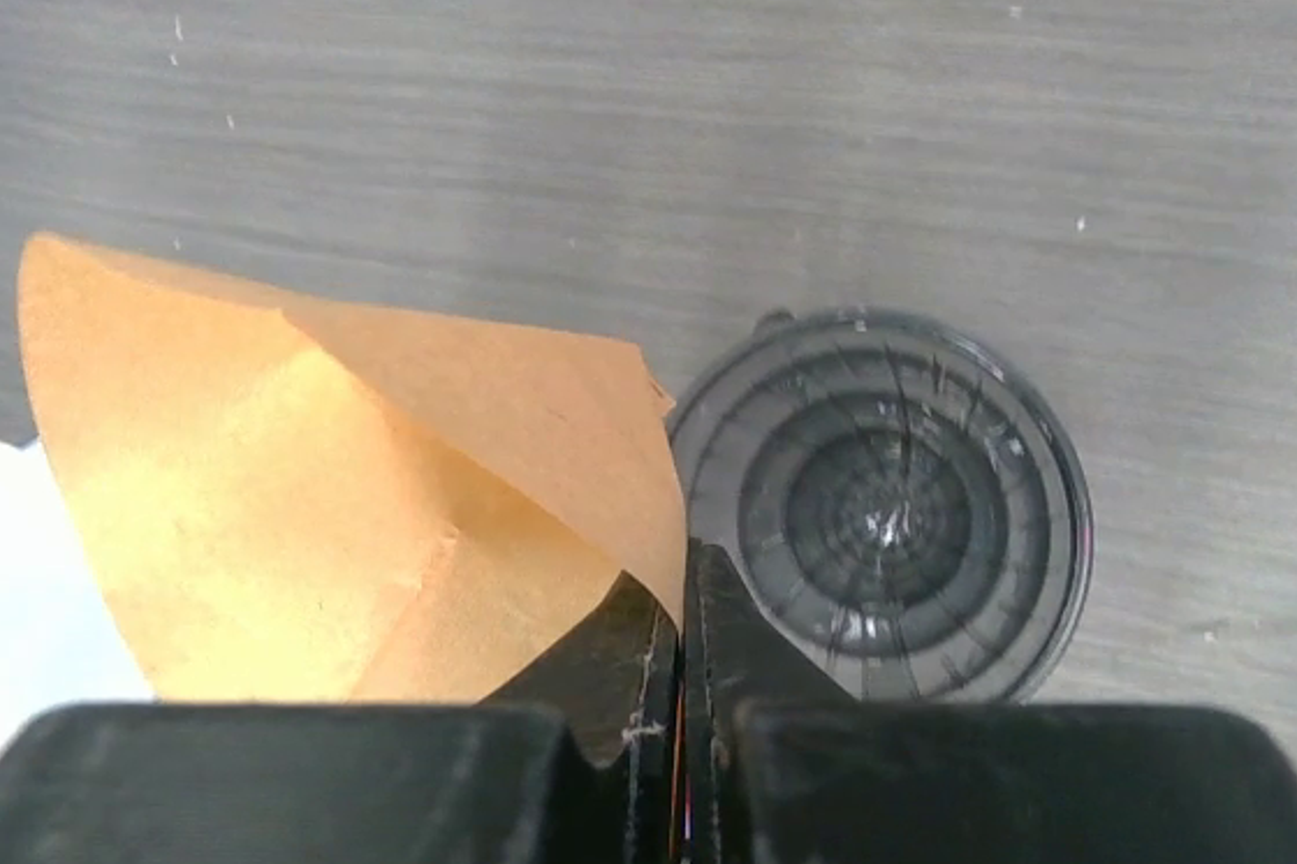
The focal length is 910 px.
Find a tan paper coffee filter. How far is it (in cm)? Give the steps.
Location: (325, 478)
Edges: (52, 465), (677, 480)
Size in pixels = √((677 - 52)² + (480 - 465)²) = 625 px
True size ≈ 10.0 cm
Distance from the camera = focal length × true size / size in pixels = 910 × 10.0 / 625 = 14.6 cm
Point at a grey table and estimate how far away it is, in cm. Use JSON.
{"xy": [1228, 130], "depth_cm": 33.8}
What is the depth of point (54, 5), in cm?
52.3
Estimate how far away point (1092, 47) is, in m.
0.35
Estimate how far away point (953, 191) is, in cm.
36.9
